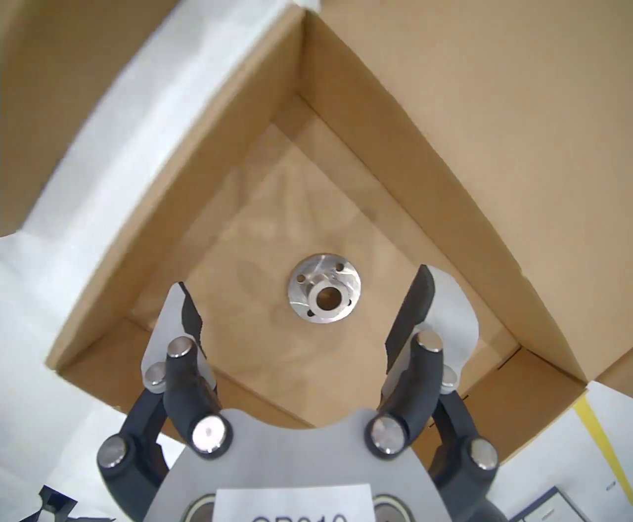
In this image, the depth of the spot at x=171, y=252 is roughly 0.178 metres.
Along the camera's viewing axis, the spot at x=444, y=320 is 0.082 metres out.
Straight-line distance, the spot at x=534, y=60 to the spot at x=444, y=320: 0.120 metres.
Seen from the camera, the spot at x=418, y=44 lies at a depth of 0.089 metres.
Looking at the spot at x=179, y=28 and the spot at x=540, y=81, the camera sits closer to the spot at x=540, y=81.
A straight line from the spot at x=171, y=252 to the spot at x=127, y=22 would be 0.145 metres long.
From where the picture was taken, the spot at x=127, y=22 is about 0.124 metres away.
As far as I can tell, the spot at x=534, y=60 is 0.091 metres from the camera.
